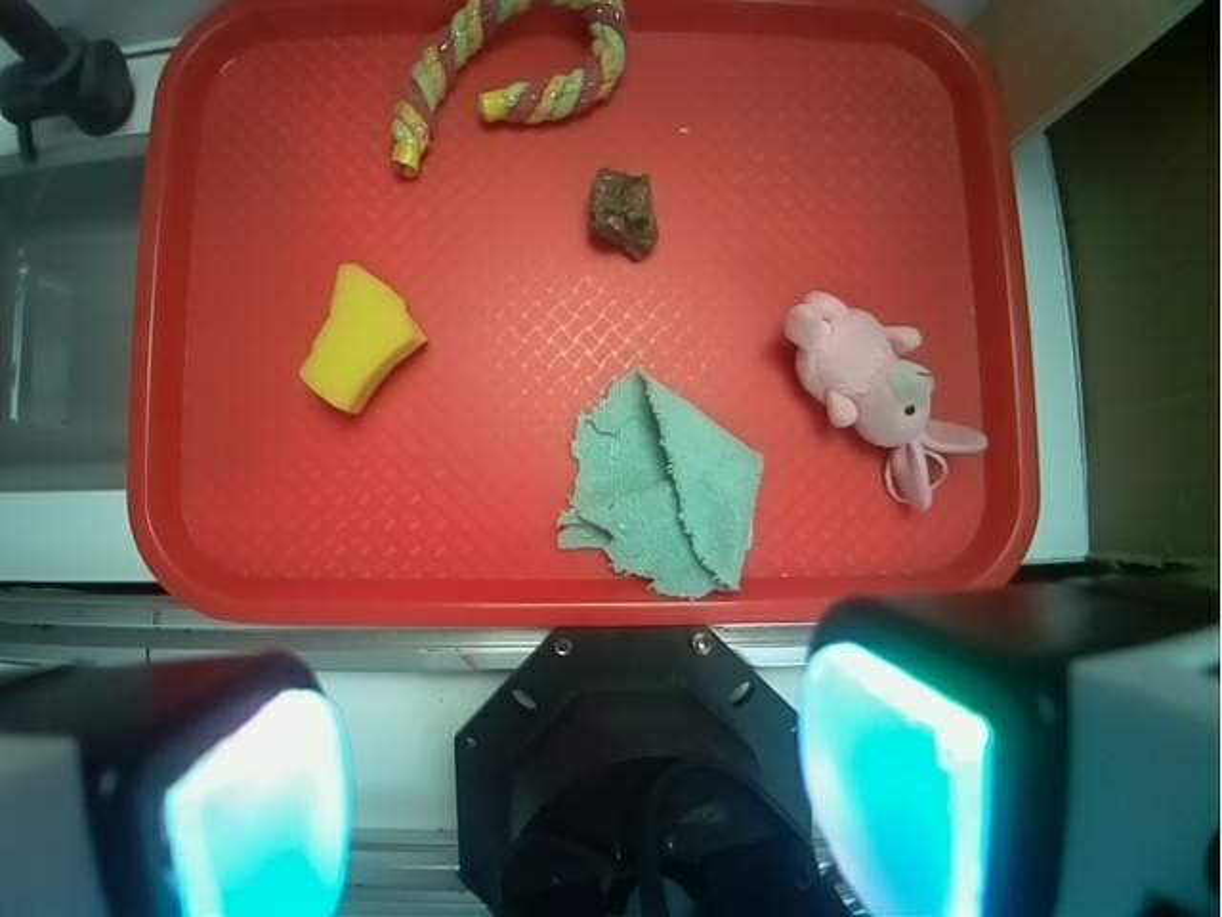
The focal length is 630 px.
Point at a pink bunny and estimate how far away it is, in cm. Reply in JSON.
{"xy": [869, 379], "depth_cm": 28.0}
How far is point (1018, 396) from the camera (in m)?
0.30
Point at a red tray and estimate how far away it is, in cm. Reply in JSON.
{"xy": [251, 554], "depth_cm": 29.7}
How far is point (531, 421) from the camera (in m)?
0.30
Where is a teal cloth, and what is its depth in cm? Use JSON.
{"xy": [659, 484], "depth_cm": 28.6}
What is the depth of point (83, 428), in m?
0.31
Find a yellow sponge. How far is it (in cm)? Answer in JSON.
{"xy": [359, 342], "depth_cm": 27.0}
